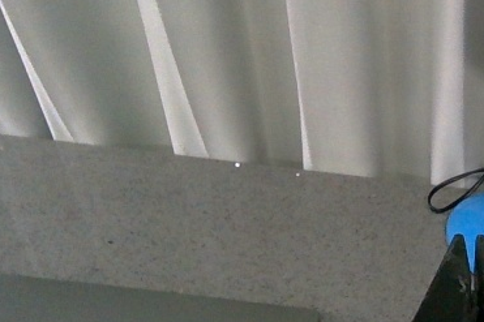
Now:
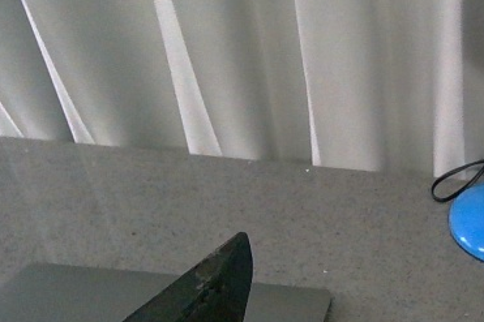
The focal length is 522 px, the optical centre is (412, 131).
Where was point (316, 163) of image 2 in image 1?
[307, 167]
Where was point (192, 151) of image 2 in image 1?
[176, 152]
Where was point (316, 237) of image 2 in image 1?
[305, 249]
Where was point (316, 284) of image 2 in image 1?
[303, 302]
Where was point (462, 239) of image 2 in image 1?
hidden
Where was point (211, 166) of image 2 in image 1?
[197, 168]
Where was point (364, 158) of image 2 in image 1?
[358, 162]
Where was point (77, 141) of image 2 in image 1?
[56, 138]
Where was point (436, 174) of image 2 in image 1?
[433, 181]
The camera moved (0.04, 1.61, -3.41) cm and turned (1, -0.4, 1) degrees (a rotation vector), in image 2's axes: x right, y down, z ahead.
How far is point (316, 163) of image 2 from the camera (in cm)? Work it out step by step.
Same point in image 1: (307, 167)
Lens distortion: small
With the camera's turn undone = (307, 167) rotated by (-1, 0.4, -1) degrees = (311, 178)
Shift in y = 178 - 163 = 15 px
Pixels from centre = 178 - 131 = 47 px
Depth = (focal length × move down - pixels from centre × move ahead) / shift = (522 × 1.61 - 47 × (-3.41)) / 15 = (840.42 - (-160.27)) / 15 = 1000.69 / 15 = 66.7 cm
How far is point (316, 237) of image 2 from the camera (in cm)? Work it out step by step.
Same point in image 1: (305, 249)
Lens distortion: small
With the camera's turn undone = (305, 249) rotated by (-1, 0.4, -1) degrees = (311, 260)
Shift in y = 260 - 237 = 23 px
Pixels from centre = 260 - 131 = 129 px
Depth = (focal length × move down - pixels from centre × move ahead) / shift = (522 × 1.61 - 129 × (-3.41)) / 23 = (840.42 - (-439.89)) / 23 = 1280.31 / 23 = 55.7 cm
